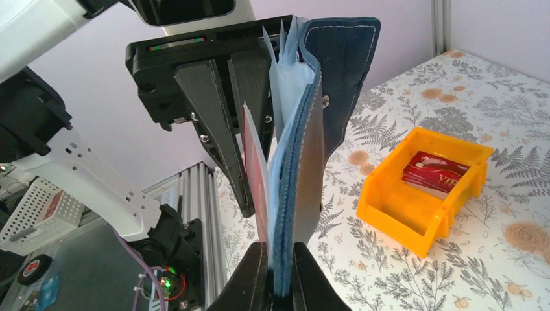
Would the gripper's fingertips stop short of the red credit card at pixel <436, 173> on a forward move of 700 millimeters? Nope.
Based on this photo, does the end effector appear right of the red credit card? Nope.
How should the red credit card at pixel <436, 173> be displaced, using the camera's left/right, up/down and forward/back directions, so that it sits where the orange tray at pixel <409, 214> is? 41 millimeters left; 67 millimeters down; 6 millimeters forward.
